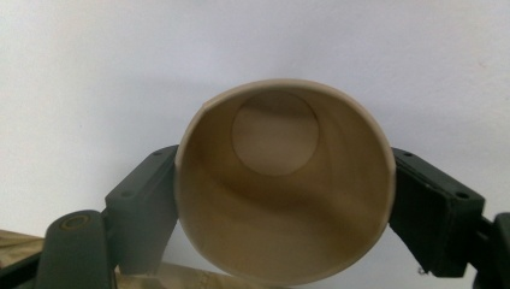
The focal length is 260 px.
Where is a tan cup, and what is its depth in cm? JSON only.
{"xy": [285, 163], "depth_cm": 16.7}
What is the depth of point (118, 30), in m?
0.153
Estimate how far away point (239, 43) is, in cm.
15.3
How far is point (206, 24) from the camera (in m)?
0.151
